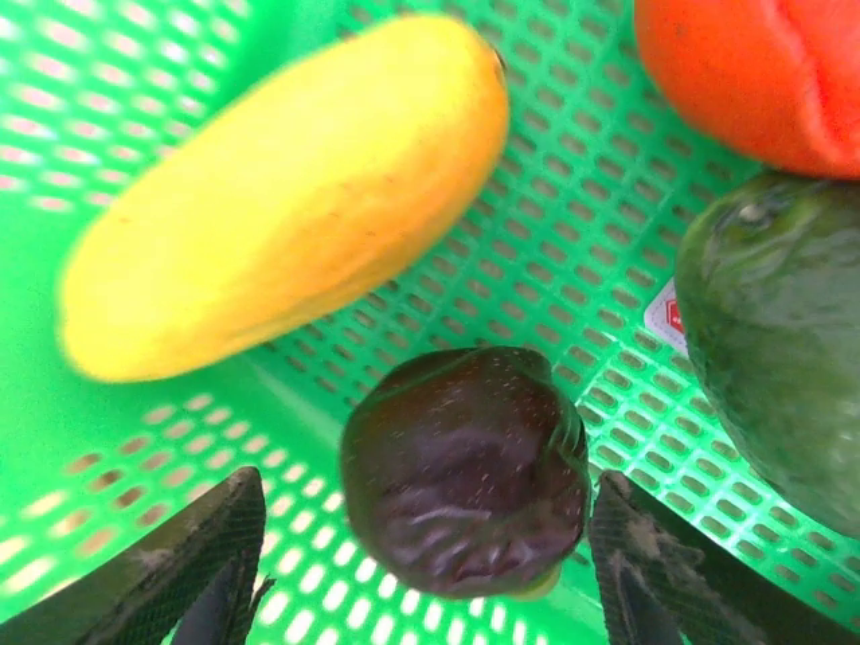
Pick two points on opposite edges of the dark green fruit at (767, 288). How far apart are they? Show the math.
True span ≈ 6.2 cm
Opposite edges: (767, 172), (767, 480)
Span in the image = 480 - 172 = 308 px
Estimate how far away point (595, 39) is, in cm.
13.9
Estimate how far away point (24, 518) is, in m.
0.112
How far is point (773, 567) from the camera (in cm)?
15.0
